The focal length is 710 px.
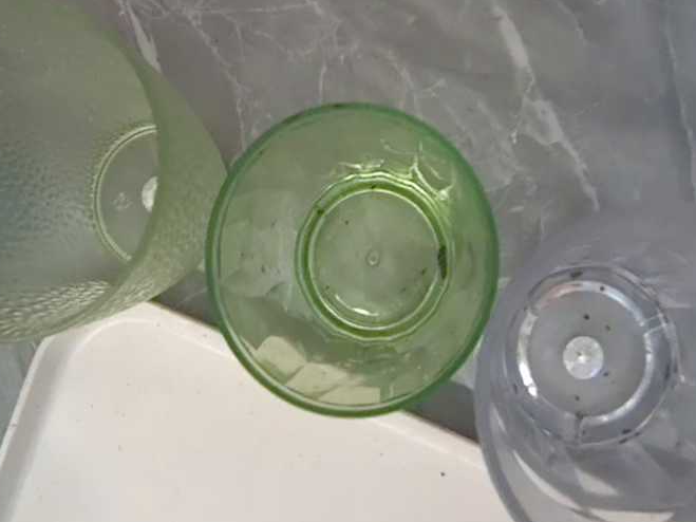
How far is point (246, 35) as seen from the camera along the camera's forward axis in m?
0.261

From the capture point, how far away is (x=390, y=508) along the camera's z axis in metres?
0.251

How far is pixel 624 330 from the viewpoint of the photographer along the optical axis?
244 millimetres

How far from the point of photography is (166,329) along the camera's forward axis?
259mm

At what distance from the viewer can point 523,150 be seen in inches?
9.78

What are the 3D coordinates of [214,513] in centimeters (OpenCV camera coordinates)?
(-4.7, 8.3, 25.9)

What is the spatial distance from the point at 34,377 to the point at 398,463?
130 mm

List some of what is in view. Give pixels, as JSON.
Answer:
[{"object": "clear glass", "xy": [670, 398]}]

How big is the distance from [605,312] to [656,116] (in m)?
0.066

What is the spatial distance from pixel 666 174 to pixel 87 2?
8.69 inches

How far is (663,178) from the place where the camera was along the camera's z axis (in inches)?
9.56

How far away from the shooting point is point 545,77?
0.247 m

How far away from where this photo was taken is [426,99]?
0.828ft

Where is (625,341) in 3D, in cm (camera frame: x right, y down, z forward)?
(9.6, 2.5, 24.4)

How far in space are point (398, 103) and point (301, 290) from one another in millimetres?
72
